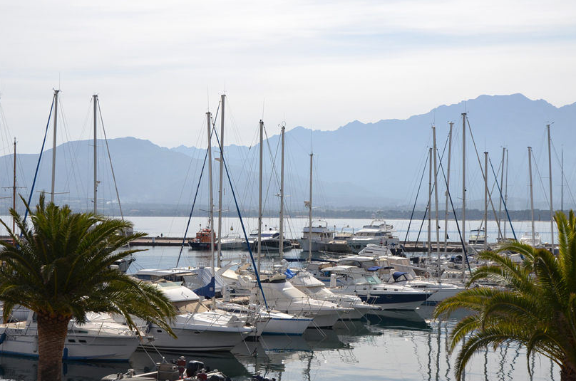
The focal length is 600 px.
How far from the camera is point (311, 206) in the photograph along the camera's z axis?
58.1m

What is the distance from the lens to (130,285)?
14.3m

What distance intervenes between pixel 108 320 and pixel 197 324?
3924 millimetres

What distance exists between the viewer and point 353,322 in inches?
1442

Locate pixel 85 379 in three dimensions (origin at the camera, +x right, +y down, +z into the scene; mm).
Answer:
(-7829, 7348, 23384)

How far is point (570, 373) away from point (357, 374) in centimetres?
1384

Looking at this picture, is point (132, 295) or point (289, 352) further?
point (289, 352)

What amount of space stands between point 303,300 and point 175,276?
35.6 feet

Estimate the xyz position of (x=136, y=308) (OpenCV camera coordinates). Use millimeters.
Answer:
(-3669, 2850, 14628)

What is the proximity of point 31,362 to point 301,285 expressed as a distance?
16.1 m

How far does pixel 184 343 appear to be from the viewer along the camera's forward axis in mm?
26761

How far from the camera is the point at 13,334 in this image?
2606cm

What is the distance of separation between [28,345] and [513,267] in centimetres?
2088

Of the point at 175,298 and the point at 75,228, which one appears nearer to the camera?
the point at 75,228

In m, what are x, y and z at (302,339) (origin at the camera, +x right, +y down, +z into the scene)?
(0.76, 7.77, 31.41)

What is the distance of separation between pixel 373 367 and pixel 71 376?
12.7 meters

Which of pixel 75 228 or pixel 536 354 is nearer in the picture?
pixel 75 228

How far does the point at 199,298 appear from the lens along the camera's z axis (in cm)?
3094

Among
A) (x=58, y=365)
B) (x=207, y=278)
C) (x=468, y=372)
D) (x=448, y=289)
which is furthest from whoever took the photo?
(x=448, y=289)

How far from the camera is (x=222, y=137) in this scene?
1427 inches

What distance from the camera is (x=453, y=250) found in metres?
74.7

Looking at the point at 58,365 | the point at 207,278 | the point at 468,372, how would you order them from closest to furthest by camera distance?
the point at 58,365, the point at 468,372, the point at 207,278

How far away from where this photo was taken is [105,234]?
46.9 ft
